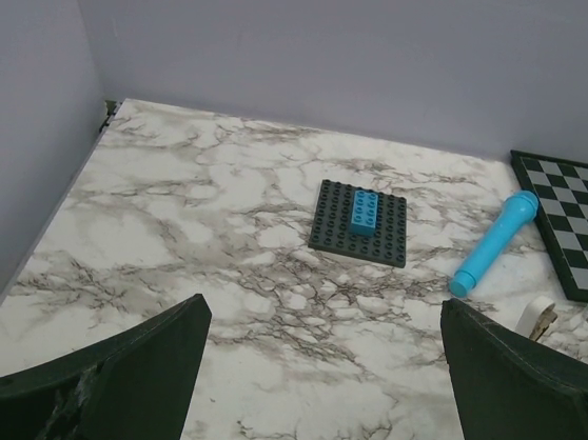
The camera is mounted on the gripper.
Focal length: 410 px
<question>How far in front of the end effector tip, along its axis, is the blue brick in mm?</question>
<answer>310 millimetres</answer>
<question>how much do we shift the wrist sideways to center the fingers on the blue brick
Measure in mm.</question>
<answer>38 millimetres to the right</answer>
